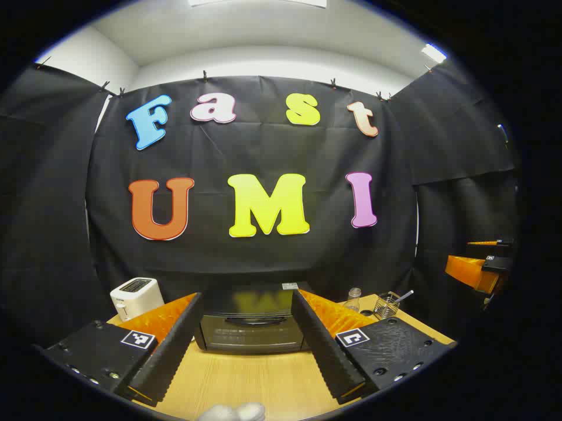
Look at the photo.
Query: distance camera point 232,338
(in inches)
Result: 13.8
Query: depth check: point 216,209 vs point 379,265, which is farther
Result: point 379,265
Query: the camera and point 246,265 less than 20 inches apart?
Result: Nope.
